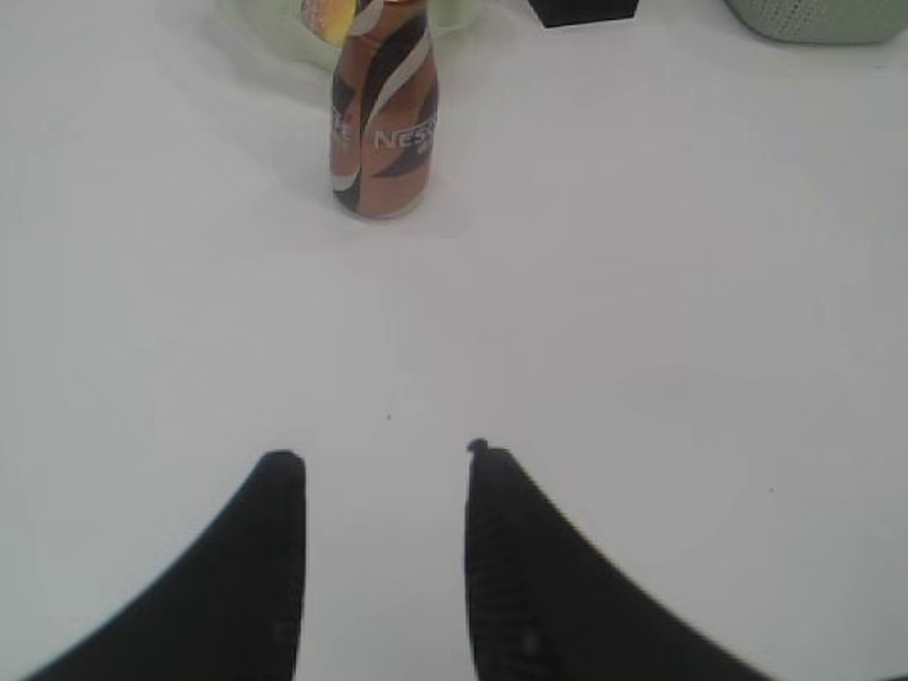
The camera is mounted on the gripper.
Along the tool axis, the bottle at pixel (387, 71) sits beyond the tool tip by 314 mm.
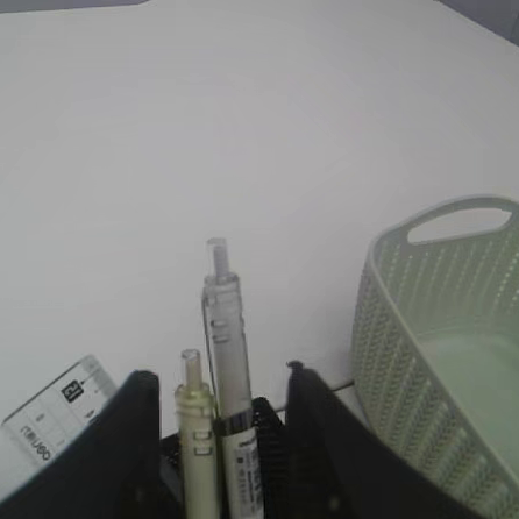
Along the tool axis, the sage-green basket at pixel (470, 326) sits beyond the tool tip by 223 mm.
